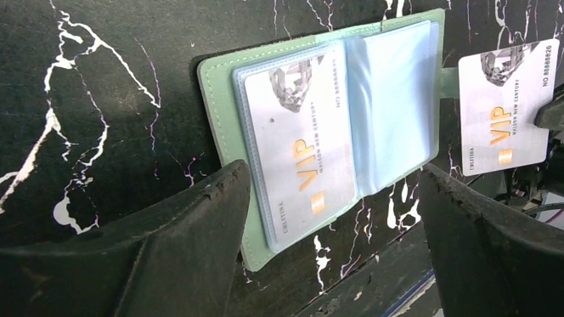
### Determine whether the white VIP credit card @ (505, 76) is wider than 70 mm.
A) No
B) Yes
A

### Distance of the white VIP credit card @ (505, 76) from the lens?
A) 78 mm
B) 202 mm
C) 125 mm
B

